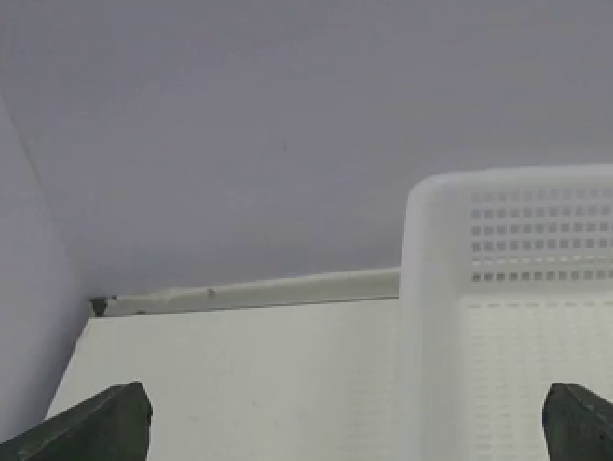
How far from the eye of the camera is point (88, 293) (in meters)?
0.711

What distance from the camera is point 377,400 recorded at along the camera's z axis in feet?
1.742

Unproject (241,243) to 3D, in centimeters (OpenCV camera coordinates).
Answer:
(-5.8, 1.3, 67.1)

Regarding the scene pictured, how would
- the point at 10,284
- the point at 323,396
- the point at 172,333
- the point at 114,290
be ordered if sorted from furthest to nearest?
1. the point at 114,290
2. the point at 172,333
3. the point at 10,284
4. the point at 323,396

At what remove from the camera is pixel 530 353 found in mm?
542

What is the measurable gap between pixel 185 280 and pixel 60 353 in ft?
0.420

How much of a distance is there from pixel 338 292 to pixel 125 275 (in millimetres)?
201

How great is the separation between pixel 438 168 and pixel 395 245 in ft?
0.275

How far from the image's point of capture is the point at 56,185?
2.129 ft

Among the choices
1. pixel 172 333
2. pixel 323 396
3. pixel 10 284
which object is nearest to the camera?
pixel 323 396

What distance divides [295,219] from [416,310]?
22.2cm

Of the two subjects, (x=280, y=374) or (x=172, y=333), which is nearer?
(x=280, y=374)

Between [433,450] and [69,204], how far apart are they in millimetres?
405

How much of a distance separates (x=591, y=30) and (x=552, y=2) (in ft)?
0.125

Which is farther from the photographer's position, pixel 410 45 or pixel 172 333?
pixel 172 333

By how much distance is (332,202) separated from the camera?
641 millimetres

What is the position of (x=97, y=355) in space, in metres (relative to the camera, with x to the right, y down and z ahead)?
(-0.173, 0.105, 0.618)

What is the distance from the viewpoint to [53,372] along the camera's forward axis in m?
0.624

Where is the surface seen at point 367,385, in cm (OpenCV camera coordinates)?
(4.7, 11.8, 54.6)

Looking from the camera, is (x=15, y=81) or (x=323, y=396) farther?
(x=15, y=81)

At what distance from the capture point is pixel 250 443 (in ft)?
1.684

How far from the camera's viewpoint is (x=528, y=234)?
1.927 ft

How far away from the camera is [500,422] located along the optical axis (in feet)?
1.607
